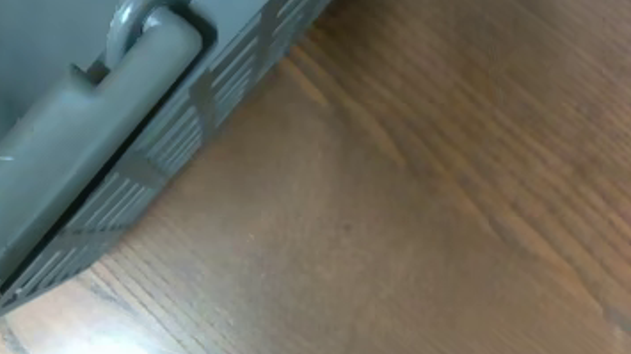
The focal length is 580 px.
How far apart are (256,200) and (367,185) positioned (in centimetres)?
7.2

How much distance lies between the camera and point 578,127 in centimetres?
40.2

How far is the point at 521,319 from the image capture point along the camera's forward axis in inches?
15.06

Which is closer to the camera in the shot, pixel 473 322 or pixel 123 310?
pixel 123 310

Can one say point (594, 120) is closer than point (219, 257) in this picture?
No

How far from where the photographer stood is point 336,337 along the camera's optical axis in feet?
1.193

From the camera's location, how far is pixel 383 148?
0.382 meters

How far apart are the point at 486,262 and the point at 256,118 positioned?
0.575ft

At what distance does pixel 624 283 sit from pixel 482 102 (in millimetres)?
152

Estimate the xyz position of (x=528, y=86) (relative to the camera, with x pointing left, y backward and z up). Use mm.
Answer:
(-141, -401, 60)

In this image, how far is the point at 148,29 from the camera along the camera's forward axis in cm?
14.6

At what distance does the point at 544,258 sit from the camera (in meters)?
0.389

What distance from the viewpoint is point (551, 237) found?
391 millimetres

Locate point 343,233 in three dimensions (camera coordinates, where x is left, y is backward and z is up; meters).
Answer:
(-0.017, -0.372, -0.037)

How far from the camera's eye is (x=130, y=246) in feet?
1.150

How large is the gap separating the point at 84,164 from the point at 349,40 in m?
0.276

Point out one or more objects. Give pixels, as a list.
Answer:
- grey mesh basket [50,109]
